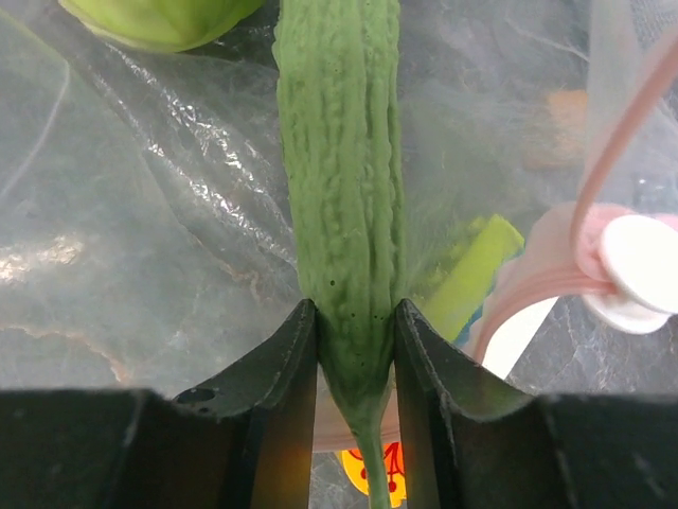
How far back from the lens is the point at x=356, y=105, in inches?
Answer: 5.3 inches
Tell me which of the point at x=397, y=119 and the point at x=486, y=234 sits nearer to the lens.
Answer: The point at x=397, y=119
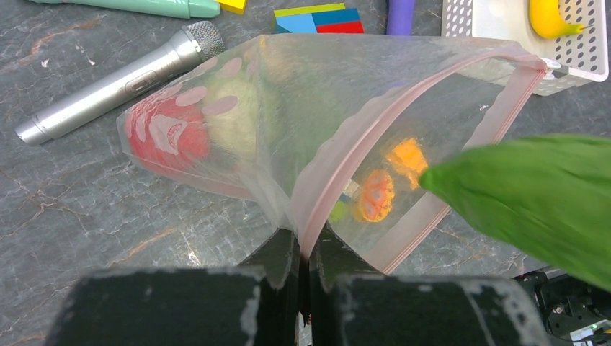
How far back from the lens is the point at x=522, y=264, in inches?
Answer: 17.1 inches
Tell me which of the point at x=86, y=166 and the point at x=558, y=179 sits nearer to the lens.
Answer: The point at x=558, y=179
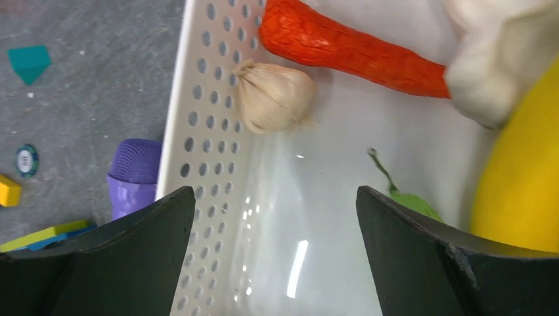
How far back from the lens is the point at x=322, y=106, in inches?
Answer: 7.8 inches
Tell me which of the point at x=401, y=163 and the point at x=418, y=286 sits nearer to the lens.
Answer: The point at x=418, y=286
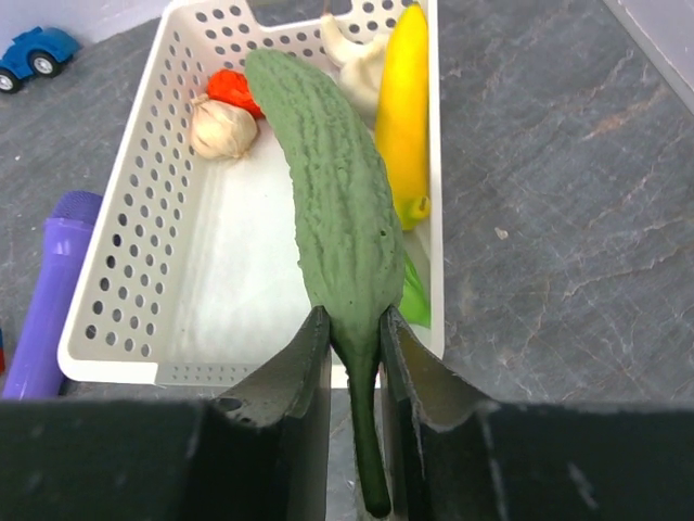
How far back from the lens is the point at x=405, y=74, in inches?
Answer: 12.5 inches
Tell me which of the point at x=447, y=153 and the point at x=434, y=345 sits nearer to the lens.
Answer: The point at x=434, y=345
